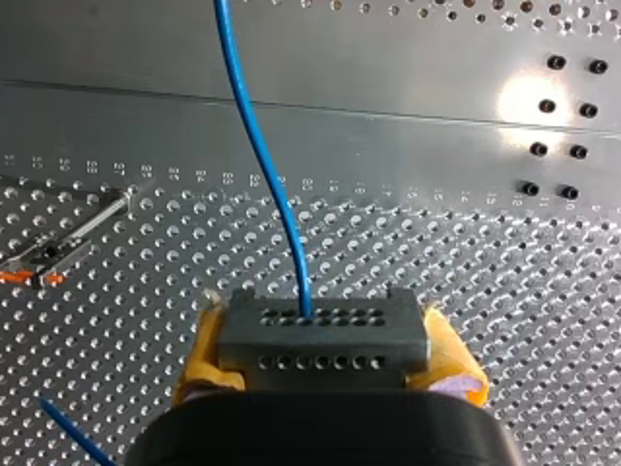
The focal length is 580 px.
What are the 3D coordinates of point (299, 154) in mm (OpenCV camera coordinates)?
(-8, -58, 433)

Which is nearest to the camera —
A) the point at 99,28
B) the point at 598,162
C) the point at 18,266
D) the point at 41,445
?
the point at 18,266

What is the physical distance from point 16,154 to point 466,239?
0.343 metres

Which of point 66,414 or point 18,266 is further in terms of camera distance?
point 66,414

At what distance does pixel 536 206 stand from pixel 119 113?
31.7 centimetres

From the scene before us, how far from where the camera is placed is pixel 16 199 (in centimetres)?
44.2

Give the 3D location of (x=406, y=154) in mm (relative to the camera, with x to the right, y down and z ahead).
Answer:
(71, -58, 434)

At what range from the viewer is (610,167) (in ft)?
1.434

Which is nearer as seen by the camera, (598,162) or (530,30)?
(530,30)

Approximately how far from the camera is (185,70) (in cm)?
41.6

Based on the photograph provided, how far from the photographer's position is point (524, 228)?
1.478 ft

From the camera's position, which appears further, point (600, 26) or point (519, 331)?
point (519, 331)

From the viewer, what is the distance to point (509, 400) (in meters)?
0.494

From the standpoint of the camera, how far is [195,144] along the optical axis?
0.431 m

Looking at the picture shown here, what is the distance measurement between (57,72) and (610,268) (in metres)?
0.439

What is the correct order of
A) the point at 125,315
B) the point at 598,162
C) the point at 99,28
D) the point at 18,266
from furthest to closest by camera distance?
the point at 125,315 → the point at 598,162 → the point at 99,28 → the point at 18,266

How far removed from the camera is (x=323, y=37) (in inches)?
16.15

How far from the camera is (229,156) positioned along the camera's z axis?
43.3 cm

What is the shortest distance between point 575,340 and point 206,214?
0.315 meters

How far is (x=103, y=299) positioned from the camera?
0.465 meters

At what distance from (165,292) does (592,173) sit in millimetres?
339

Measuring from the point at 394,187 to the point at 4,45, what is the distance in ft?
0.961

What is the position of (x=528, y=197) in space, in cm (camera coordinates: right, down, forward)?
(16.5, -2.7, 44.3)
